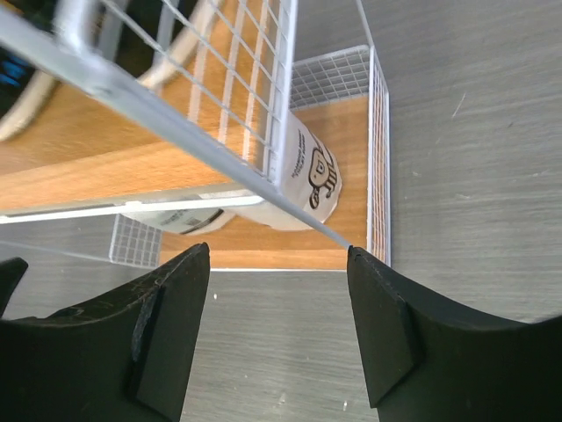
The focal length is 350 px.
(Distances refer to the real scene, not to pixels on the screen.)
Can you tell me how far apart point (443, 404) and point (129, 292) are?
76mm

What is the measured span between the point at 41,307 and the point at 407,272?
1.881ft

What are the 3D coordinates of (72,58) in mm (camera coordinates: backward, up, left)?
(-56, 25, 34)

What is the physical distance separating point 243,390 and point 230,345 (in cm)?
4.9

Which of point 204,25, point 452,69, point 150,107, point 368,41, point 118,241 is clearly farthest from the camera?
point 118,241

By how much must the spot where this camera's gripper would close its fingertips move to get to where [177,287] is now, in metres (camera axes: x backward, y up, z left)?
(0.044, -0.006, 0.029)

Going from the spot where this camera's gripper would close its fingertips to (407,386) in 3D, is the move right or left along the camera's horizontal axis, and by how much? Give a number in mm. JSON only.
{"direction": "right", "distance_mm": 31}

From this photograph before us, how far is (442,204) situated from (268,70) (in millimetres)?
255

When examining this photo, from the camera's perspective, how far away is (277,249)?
0.376 meters

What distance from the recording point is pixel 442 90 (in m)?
0.351

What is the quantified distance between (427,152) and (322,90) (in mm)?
128

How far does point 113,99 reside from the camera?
6.3cm

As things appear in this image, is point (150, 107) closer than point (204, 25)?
Yes

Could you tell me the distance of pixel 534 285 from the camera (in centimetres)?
27.8

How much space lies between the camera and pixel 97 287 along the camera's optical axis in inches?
20.08

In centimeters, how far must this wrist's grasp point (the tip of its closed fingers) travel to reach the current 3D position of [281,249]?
22.6

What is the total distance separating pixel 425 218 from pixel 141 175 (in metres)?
0.269

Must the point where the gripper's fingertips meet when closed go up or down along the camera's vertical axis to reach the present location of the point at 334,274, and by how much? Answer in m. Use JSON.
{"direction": "down", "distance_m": 0.048}

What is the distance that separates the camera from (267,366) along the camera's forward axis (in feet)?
1.187

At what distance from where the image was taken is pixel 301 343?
0.352m

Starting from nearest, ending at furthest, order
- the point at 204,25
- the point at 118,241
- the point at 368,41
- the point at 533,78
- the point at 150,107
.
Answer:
the point at 150,107 < the point at 204,25 < the point at 533,78 < the point at 368,41 < the point at 118,241

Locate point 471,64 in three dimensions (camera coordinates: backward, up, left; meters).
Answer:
(-0.344, 0.147, -0.191)

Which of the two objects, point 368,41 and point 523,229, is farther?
point 368,41

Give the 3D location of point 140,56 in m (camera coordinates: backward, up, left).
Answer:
(-0.142, 0.064, 0.059)

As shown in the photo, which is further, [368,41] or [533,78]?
[368,41]

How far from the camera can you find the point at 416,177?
0.341 m

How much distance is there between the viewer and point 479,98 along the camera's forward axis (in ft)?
1.091
